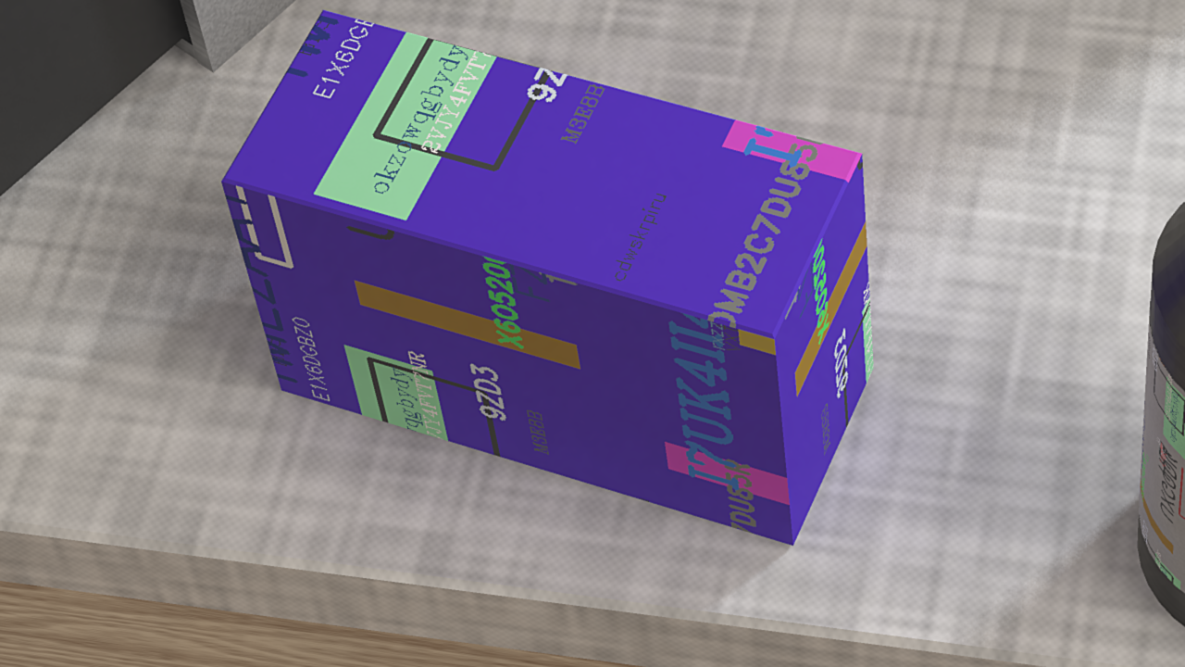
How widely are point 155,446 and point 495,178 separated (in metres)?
0.135

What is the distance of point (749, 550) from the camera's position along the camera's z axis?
0.888m

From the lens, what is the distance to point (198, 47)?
993 mm

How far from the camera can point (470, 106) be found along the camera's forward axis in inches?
34.02

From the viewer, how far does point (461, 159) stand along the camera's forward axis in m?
0.855

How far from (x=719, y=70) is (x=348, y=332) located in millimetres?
150

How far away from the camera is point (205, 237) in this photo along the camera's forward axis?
96.4 cm

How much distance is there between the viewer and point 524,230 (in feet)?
2.757

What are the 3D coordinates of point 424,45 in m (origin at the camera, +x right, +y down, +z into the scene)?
(-0.041, -0.071, 0.877)

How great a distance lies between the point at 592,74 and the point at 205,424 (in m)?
0.150

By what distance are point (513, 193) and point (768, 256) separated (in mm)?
65

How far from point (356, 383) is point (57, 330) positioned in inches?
3.63

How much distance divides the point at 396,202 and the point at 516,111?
0.038 m

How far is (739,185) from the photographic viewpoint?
0.842 m

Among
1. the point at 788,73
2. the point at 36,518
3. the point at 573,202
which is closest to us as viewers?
the point at 573,202

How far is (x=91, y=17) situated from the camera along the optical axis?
0.961 metres

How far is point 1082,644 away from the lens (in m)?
0.864

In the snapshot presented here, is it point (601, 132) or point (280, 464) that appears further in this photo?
point (280, 464)

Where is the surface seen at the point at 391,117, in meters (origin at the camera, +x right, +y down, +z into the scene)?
(-0.049, -0.053, 0.865)

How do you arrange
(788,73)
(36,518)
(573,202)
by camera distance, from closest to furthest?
(573,202), (36,518), (788,73)

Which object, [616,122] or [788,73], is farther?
[788,73]

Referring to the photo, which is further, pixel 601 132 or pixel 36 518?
pixel 36 518

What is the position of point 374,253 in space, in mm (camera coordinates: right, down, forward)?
(-53, -19, 857)
